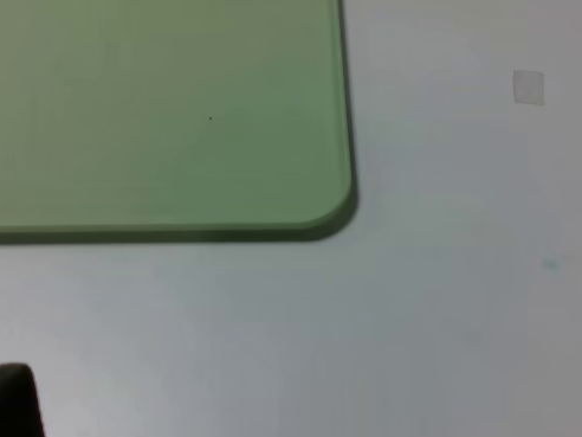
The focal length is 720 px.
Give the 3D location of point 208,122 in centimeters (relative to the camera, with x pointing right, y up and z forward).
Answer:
(-5.3, 6.1, 46.1)

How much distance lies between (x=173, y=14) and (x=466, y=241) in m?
0.260

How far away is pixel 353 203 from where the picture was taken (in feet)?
1.421

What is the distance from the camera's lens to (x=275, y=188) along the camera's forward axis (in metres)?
0.434

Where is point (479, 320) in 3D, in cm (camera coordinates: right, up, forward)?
(10.3, -5.6, 39.2)

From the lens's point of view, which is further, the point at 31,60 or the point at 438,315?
the point at 31,60

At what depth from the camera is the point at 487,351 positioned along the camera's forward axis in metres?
0.382

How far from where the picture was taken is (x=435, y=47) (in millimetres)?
504

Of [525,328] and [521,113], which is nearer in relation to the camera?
[525,328]

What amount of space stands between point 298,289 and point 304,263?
0.67 inches

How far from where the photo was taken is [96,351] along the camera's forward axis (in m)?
0.380

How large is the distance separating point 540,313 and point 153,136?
25.3 centimetres

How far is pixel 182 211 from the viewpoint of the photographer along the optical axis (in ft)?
1.393

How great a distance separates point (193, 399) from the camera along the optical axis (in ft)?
1.202

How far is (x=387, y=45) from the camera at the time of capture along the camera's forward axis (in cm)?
50.5

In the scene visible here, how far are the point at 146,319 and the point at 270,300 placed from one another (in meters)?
0.068

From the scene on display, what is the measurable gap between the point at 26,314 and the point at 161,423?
0.320 feet

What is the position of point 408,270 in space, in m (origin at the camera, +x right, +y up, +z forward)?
(0.067, -0.030, 0.408)

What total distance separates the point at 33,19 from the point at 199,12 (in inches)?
4.48

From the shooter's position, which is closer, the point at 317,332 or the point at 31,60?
the point at 317,332

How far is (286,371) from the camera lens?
37.5cm
